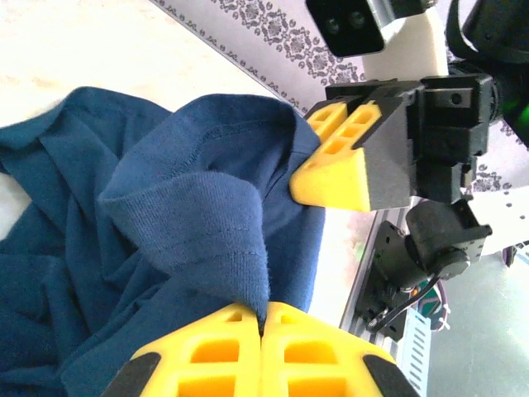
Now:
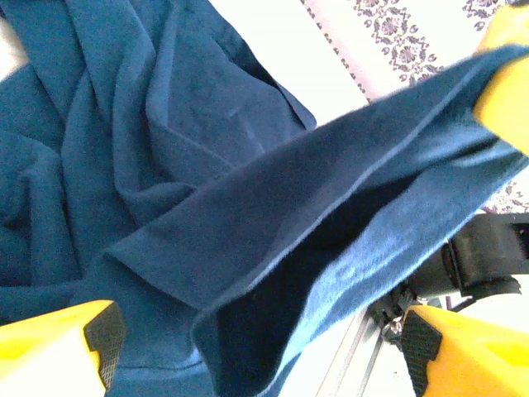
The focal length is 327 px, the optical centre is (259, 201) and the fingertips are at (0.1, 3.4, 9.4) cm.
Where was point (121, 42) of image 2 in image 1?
[92, 165]
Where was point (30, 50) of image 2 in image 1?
[30, 192]
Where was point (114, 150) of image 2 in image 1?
[100, 247]
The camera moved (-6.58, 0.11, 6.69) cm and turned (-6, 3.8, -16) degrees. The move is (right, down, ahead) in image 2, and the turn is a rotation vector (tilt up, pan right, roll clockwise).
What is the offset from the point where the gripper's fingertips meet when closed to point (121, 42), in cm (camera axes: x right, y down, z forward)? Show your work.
In image 1: (92, 165)
Lens distortion: small
Without the rotation = (92, 165) rotated by (6, -3.8, 16) degrees = (82, 77)
Parallax in x = 82 - 121 = -39 px
Pixels from centre = 82 - 259 = -177 px
Depth = (focal length * move right - pixels from centre * move ahead) / parallax = (327 * (-6.58) - (-177) * 6.69) / (-39) = (-2151.66 - (-1184.13)) / (-39) = -967.53 / (-39) = 24.8 cm
Right of the camera ≈ -10.6 cm
Down from the camera ≈ -12.3 cm
Offset = (right, down, depth) - fingertips = (-10.6, -12.3, 24.8) - (0.1, 3.4, 9.4) = (-10.7, -15.7, 15.4) cm
Between the fingers? no
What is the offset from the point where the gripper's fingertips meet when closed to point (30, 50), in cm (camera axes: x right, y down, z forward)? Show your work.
In image 1: (30, 192)
Lens distortion: small
Without the rotation = (30, 192) rotated by (6, -3.8, 16) degrees = (9, 86)
Parallax in y = 86 - 50 = 36 px
Pixels from centre = 86 - 201 = -115 px
Depth = (focal length * move down - pixels from centre * move ahead) / parallax = (327 * 0.11 - (-115) * 6.69) / 36 = (35.97 - (-769.35)) / 36 = 805.32 / 36 = 22.4 cm
Right of the camera ≈ -15.9 cm
Down from the camera ≈ -10.5 cm
Offset = (right, down, depth) - fingertips = (-15.9, -10.5, 22.4) - (0.1, 3.4, 9.4) = (-16.0, -13.9, 13.0) cm
Between the fingers? no
